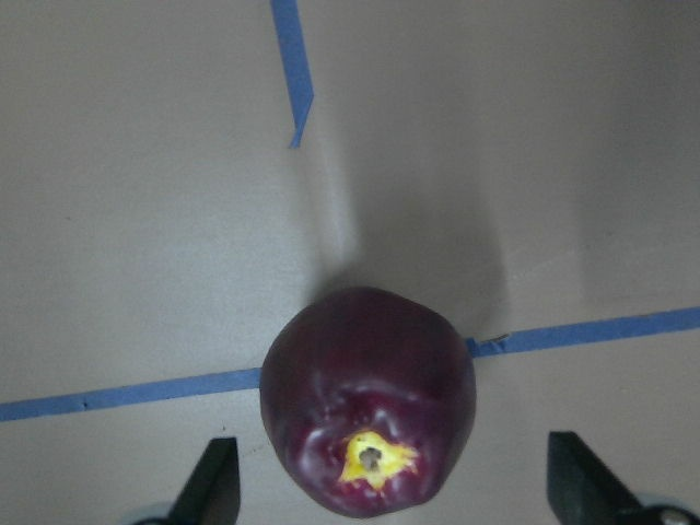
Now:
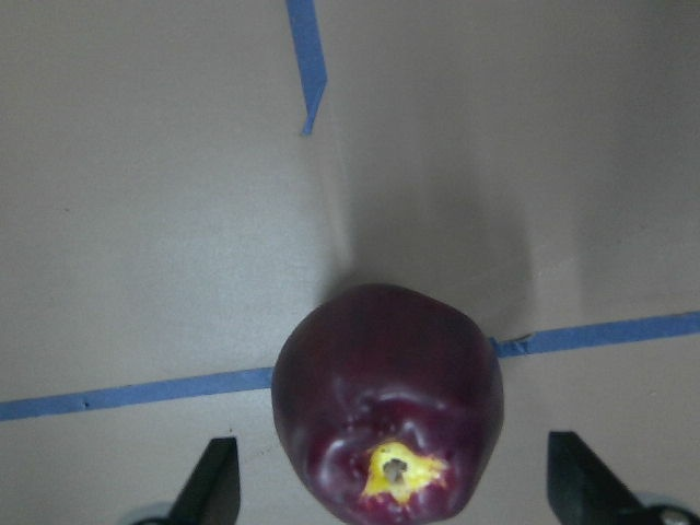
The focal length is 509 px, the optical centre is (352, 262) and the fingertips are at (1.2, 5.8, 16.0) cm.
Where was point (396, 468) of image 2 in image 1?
[371, 456]
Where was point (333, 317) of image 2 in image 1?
[315, 318]
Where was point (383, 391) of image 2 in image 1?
[358, 384]
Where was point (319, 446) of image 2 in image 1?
[300, 435]
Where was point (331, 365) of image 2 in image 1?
[312, 362]
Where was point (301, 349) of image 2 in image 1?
[285, 348]
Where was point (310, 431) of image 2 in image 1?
[291, 422]
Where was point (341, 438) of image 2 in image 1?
[320, 427]
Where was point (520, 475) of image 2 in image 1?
[500, 469]
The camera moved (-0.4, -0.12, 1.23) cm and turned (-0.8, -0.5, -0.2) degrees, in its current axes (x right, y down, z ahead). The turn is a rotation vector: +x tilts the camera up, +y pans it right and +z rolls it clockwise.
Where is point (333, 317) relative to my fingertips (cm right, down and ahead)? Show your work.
In image 1: (315, 318)
Lens distortion: small, but the shift is too small to rely on once the turn is undone
Depth ≈ 16.6 cm
Right of the camera = (x - centre x) × depth / focal length = (333 - 352) × 16.6 / 509 = -0.6 cm
Down from the camera = (y - centre y) × depth / focal length = (317 - 262) × 16.6 / 509 = 1.8 cm
From the fingertips = (right, down, depth) - fingertips = (-0.6, 1.8, 16.6) - (1.2, 5.8, 16.0) = (-1.8, -4.0, 0.6) cm
Is that point where the fingertips would close? no
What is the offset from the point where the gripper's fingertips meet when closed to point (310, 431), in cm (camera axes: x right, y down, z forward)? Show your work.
In image 1: (291, 422)
Lens distortion: small
With the camera's turn undone = (291, 422) rotated by (0.8, 0.5, 0.2) degrees = (295, 414)
Shift in y = 414 - 431 = -17 px
Pixels from centre = 414 - 262 = 152 px
Depth = (focal length × move down - pixels from centre × move ahead) / shift = (509 × (-0.12) - 152 × 1.23) / (-17) = (-61.08 - 186.96) / (-17) = -248.04 / (-17) = 14.6 cm
Right of the camera = (x - centre x) × depth / focal length = (310 - 352) × 14.6 / 509 = -1.2 cm
Down from the camera = (y - centre y) × depth / focal length = (431 - 262) × 14.6 / 509 = 4.8 cm
From the fingertips = (right, down, depth) - fingertips = (-1.2, 4.8, 14.6) - (1.2, 5.8, 16.0) = (-2.4, -1.0, -1.4) cm
Is that point where the fingertips would close? maybe
